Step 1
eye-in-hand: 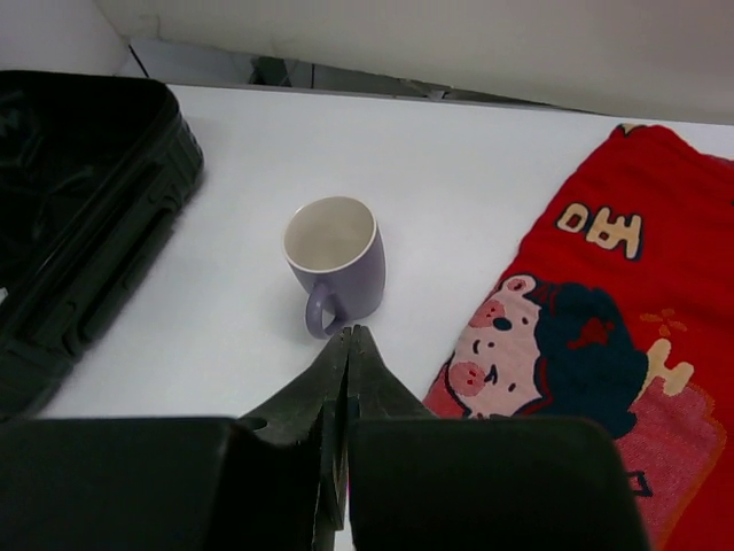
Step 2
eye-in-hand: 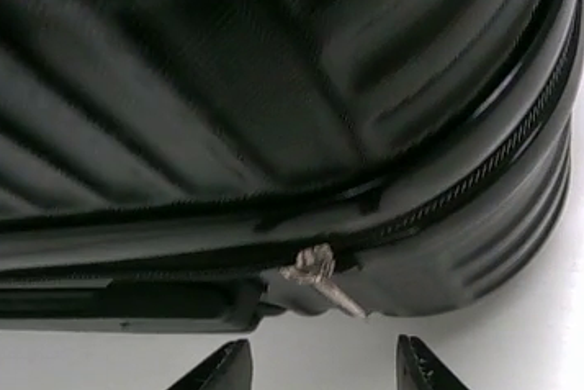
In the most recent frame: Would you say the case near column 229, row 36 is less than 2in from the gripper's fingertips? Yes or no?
no
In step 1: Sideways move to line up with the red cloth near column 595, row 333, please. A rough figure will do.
right 7in
